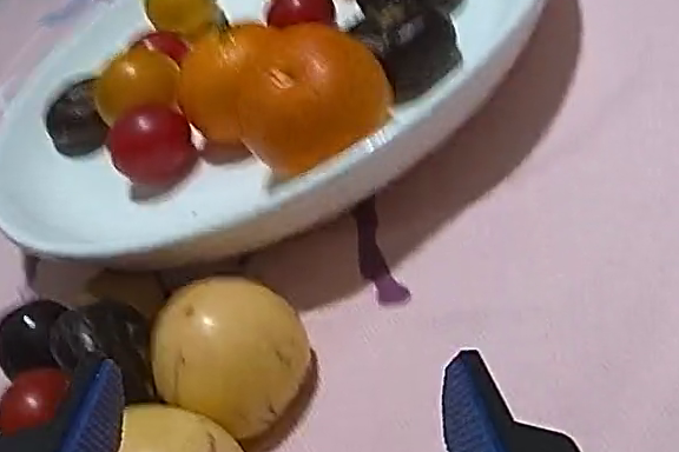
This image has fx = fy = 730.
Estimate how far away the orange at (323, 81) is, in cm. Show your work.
True span ≈ 4.5 cm
Endpoints: (241, 130), (370, 54)
Span in the image = √((370 − 241)² + (130 − 54)²) = 150 px
Distance from the camera = focal length × true span ÷ span in the image = 730 × 4.5 ÷ 150 = 21.9 cm
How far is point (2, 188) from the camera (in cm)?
27.9
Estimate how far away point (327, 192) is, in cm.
19.0
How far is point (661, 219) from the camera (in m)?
0.169
